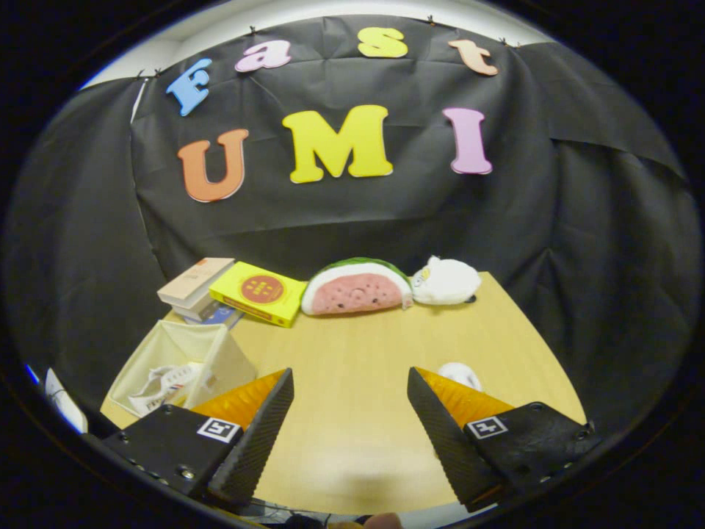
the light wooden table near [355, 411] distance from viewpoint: 33.6 cm.
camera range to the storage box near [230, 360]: 35.7 cm.
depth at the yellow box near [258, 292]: 62.0 cm.
